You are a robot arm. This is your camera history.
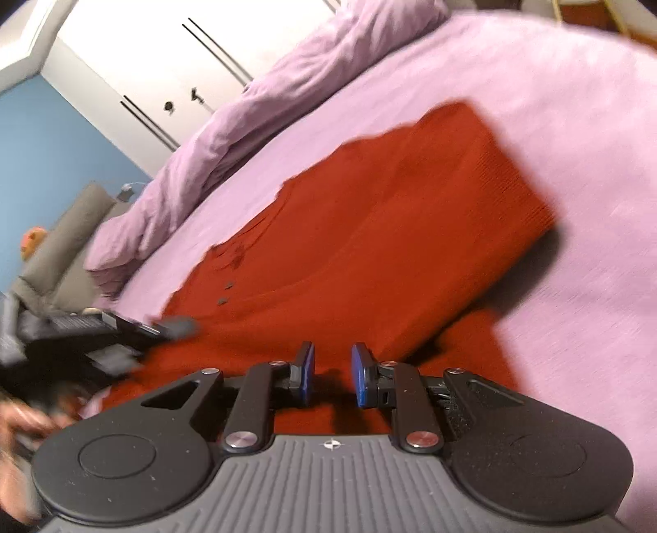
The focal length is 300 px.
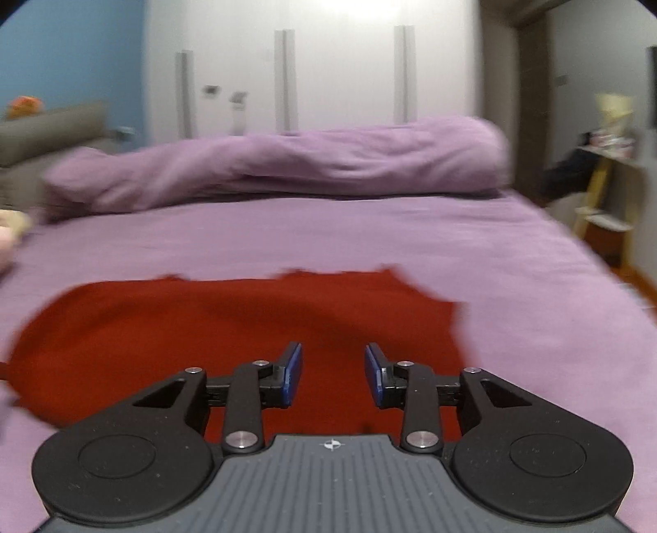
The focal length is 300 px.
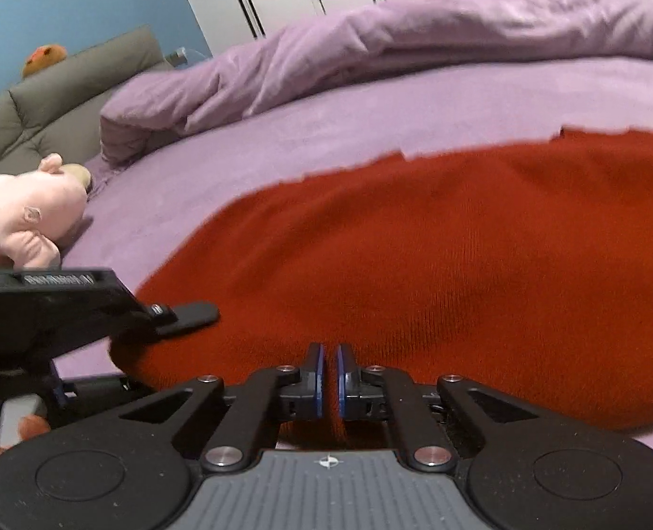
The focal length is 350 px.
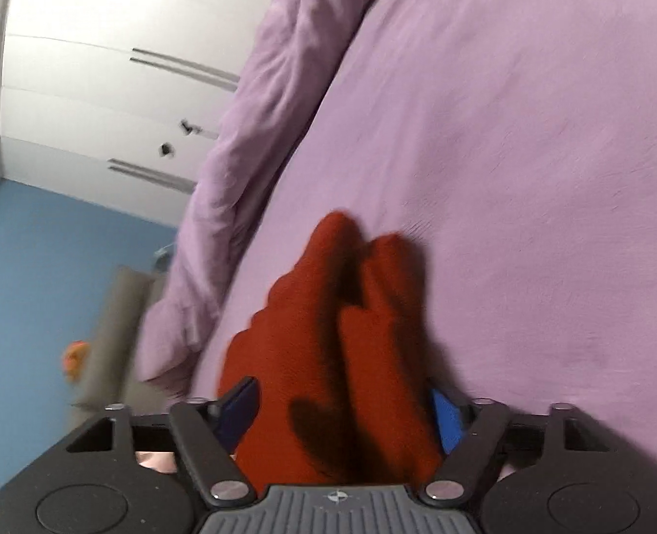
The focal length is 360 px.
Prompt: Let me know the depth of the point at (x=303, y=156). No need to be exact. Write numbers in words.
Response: Fifty centimetres.

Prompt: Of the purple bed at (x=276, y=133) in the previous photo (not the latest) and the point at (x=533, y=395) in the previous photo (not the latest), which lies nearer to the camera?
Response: The point at (x=533, y=395) in the previous photo (not the latest).

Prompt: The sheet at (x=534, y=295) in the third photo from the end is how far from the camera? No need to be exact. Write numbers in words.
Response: Thirty-one centimetres.

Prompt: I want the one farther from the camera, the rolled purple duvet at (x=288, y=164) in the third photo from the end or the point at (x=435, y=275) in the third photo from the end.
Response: The rolled purple duvet at (x=288, y=164) in the third photo from the end.

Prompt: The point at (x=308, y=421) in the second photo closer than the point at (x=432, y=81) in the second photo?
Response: Yes.

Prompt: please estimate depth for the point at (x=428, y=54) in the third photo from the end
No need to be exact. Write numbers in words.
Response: One hundred fifty-one centimetres.

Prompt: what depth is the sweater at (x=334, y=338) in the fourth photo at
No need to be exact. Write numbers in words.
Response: Fourteen centimetres.

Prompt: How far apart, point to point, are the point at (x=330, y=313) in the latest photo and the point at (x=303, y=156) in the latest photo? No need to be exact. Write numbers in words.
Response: Thirty-nine centimetres.

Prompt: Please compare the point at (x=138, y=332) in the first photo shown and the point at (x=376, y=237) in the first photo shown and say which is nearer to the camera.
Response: The point at (x=376, y=237) in the first photo shown.

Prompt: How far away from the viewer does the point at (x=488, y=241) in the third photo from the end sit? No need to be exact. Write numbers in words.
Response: Forty-five centimetres.

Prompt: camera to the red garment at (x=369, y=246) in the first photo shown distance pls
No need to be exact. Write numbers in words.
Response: Eighteen centimetres.

